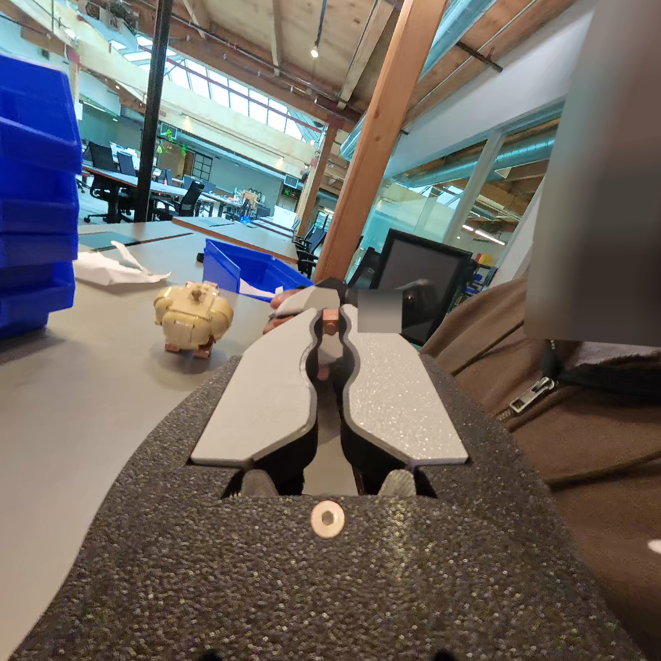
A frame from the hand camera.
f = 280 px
**Question:** Please estimate how far the spot at x=433, y=451 lies from the spot at x=514, y=31.
A: 6.4 m
B: 4.2 m
C: 9.8 m
**Answer:** B

**Question:** Is the spot at x=514, y=31 nearer than 5 m to the camera or not?
A: Yes
B: No
**Answer:** A

**Question:** Is the camera closer to the spot at x=568, y=23 than to the spot at x=366, y=167?
A: Yes
B: No
**Answer:** B

**Question:** Out of the spot at x=197, y=233 and the spot at x=277, y=454, which one is the farther away?
A: the spot at x=277, y=454
B: the spot at x=197, y=233
**Answer:** B

